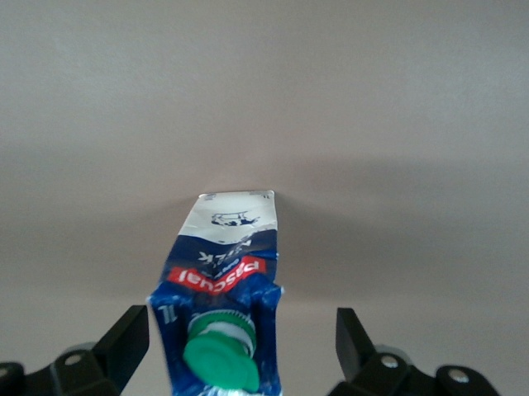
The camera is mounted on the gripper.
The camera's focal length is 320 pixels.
Centering the tool tip on the carton @ column 225, row 268 calls for a sideways translation of 1 cm to the left.
For the fingers to point right at the carton @ column 225, row 268, the wrist-cam view says move up.
